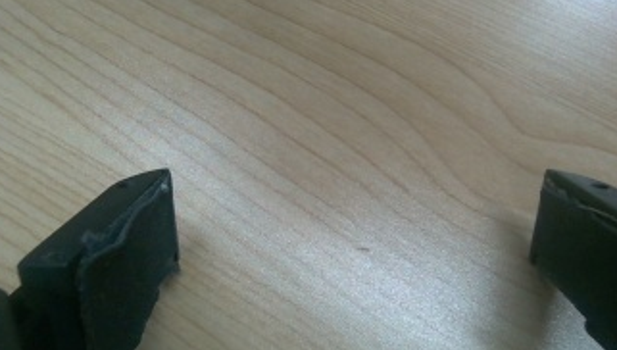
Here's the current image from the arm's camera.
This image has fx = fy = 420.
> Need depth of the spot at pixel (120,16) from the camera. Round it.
The spot at pixel (120,16) sits about 14 cm away.
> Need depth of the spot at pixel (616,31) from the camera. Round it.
The spot at pixel (616,31) sits about 13 cm away.
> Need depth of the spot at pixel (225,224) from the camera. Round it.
The spot at pixel (225,224) sits about 11 cm away.
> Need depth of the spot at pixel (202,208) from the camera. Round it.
The spot at pixel (202,208) sits about 11 cm away.
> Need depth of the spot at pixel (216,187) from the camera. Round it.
The spot at pixel (216,187) sits about 11 cm away.
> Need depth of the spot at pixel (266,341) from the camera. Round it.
The spot at pixel (266,341) sits about 10 cm away.
